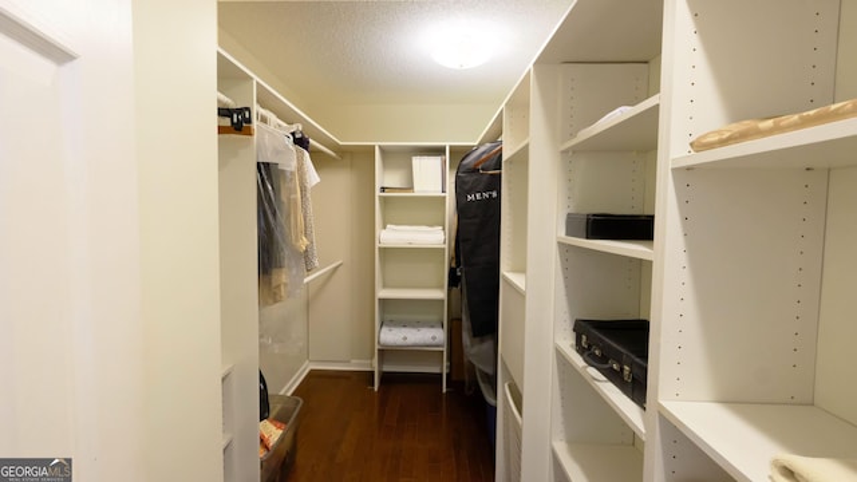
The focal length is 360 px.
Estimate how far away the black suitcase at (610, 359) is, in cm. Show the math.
Edges: (641, 319), (641, 408)
Actual size ≈ 25.3 cm
Size in the image = 408 - 319 = 89 px
Depth = focal length * actual size / size in the image = 360 * 25.3 / 89 = 102.3 cm
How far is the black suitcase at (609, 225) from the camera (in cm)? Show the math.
Edges: (565, 226), (653, 228)
Actual size ≈ 25.6 cm
Size in the image = sqrt((653 - 565)^2 + (228 - 226)^2) = 88 px
Depth = focal length * actual size / size in the image = 360 * 25.6 / 88 = 104.7 cm
